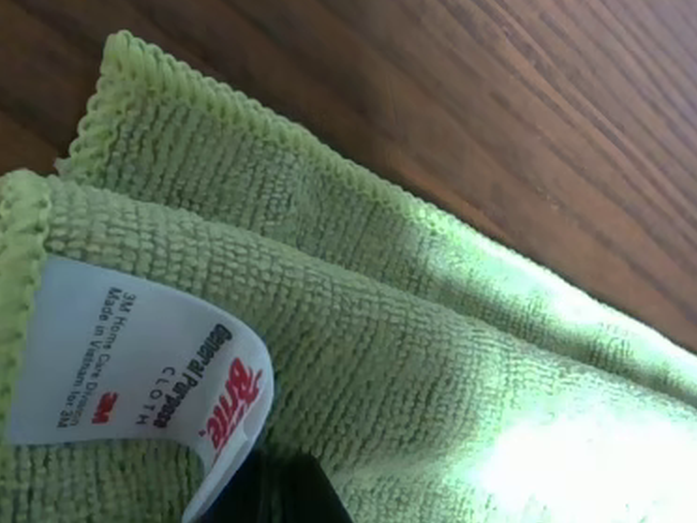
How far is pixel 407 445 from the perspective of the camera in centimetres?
10.7

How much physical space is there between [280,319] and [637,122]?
137 millimetres

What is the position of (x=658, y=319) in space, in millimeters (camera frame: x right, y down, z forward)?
(90, 17, 190)

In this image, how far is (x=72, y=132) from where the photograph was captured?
0.263ft

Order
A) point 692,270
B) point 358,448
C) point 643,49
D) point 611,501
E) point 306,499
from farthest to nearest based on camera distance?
1. point 692,270
2. point 643,49
3. point 611,501
4. point 358,448
5. point 306,499

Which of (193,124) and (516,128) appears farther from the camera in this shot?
(516,128)

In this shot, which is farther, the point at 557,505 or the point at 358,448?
the point at 557,505

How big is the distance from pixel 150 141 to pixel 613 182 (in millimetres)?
133

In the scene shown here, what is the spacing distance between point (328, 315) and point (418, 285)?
29mm

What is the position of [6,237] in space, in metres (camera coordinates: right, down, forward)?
(-0.039, -0.003, 0.065)

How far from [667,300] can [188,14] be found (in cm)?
16.4

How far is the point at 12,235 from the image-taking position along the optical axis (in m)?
0.065

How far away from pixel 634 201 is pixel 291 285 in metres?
0.127

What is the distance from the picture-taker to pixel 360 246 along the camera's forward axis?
10.8 centimetres

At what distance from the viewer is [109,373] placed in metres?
0.074

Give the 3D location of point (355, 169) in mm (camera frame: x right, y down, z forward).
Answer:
(1, -15, 104)

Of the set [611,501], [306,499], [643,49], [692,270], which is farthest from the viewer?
[692,270]

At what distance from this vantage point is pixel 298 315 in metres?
0.089

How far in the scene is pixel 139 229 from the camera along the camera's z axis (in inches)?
2.92

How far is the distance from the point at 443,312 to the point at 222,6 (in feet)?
0.211

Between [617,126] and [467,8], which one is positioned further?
[617,126]

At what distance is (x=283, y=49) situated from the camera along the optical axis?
10.3 centimetres

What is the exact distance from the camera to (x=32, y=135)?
0.077 m
